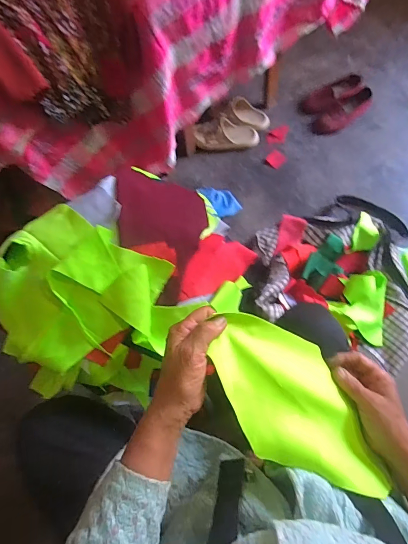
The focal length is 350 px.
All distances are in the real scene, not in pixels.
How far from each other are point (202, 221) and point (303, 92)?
1.030 meters

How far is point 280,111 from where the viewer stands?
49.07 inches

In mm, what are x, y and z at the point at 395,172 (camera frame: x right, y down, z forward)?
(635, -329, 1164)

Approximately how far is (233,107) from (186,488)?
113.6 centimetres

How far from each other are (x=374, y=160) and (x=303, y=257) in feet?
1.704

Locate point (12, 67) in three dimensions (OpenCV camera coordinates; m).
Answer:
(-0.338, -0.361, 0.621)

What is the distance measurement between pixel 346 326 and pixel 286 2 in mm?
772

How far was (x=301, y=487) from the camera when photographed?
359mm

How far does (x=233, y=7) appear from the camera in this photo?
73.4 centimetres

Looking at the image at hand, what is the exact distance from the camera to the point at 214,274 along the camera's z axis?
1.678 ft

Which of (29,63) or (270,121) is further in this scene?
(270,121)

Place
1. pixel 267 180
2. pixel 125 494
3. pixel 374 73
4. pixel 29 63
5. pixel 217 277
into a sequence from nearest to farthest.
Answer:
pixel 125 494
pixel 217 277
pixel 29 63
pixel 267 180
pixel 374 73

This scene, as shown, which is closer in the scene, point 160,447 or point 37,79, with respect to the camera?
point 160,447

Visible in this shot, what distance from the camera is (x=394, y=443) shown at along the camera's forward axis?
1.316 ft

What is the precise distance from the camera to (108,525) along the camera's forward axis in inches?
12.06

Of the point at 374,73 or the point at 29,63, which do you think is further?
the point at 374,73

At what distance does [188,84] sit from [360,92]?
69.1cm

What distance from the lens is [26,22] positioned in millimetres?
626

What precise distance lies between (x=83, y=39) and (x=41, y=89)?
13.6cm

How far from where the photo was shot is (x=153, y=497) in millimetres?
326

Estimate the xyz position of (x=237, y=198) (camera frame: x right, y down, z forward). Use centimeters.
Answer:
(10.8, -23.5, 112.7)

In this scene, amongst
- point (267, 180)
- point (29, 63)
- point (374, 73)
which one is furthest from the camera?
point (374, 73)

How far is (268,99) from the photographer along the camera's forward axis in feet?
4.034
